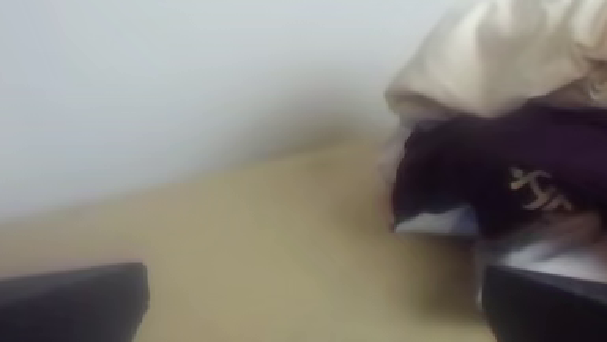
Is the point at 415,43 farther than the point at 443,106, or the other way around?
the point at 415,43

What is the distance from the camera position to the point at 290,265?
15.10 inches

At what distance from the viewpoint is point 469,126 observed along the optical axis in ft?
0.966

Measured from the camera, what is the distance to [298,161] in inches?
22.24

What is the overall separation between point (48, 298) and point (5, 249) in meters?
0.579

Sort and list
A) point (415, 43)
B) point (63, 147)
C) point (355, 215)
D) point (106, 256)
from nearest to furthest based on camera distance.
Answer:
point (355, 215) → point (106, 256) → point (415, 43) → point (63, 147)

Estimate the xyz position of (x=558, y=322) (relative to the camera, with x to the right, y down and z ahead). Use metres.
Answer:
(0.040, 0.025, 0.077)

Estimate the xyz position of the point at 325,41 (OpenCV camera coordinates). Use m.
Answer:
(0.027, -0.158, 0.651)

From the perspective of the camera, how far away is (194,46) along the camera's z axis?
66.2 centimetres

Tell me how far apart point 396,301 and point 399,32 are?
0.414 metres

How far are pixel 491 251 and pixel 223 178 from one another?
0.336 meters

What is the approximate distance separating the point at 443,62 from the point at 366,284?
14.7 cm

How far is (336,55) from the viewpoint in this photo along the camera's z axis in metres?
0.657

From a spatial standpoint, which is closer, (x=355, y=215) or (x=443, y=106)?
(x=443, y=106)

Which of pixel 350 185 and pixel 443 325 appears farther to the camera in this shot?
pixel 350 185

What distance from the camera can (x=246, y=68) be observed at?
671mm

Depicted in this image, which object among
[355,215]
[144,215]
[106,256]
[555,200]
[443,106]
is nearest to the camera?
[555,200]

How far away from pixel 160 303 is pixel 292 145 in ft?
1.201

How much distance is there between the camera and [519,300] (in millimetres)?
92

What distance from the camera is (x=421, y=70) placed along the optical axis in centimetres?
32.0

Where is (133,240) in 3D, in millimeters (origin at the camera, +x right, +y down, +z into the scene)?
(-161, 67, 494)

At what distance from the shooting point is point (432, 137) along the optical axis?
32.5 cm

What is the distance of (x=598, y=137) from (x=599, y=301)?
19.5 centimetres
